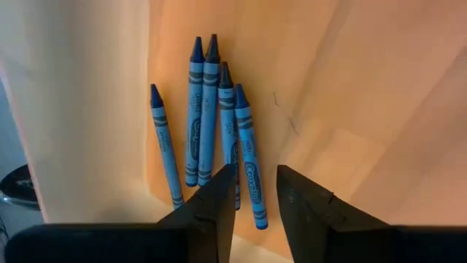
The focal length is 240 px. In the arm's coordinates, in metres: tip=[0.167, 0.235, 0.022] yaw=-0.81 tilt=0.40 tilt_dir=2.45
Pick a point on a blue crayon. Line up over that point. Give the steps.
Blue crayon: pixel (242, 105)
Going straight down, the gripper lands at: (272, 150)
Offset right in the picture ≈ -0.015 m
Offset up in the picture ≈ 0.027 m
Picture right, in the arm's axes = (cos(yaw), sin(yaw)) = (cos(-0.81), sin(-0.81)) = (0.689, -0.724)
Picture up, in the arm's axes = (-sin(yaw), cos(yaw)) = (0.724, 0.689)
Move = offset right × picture right + offset up × picture up = -0.015 × (0.689, -0.724) + 0.027 × (0.724, 0.689) = (0.009, 0.029) m
New position = tip + move = (0.167, 0.235) + (0.009, 0.029) = (0.176, 0.264) m
Length of the move = √(0.009² + 0.029²) = 0.030 m
Already lined up (within 0.02 m)? 0.030 ≥ 0.02, so no
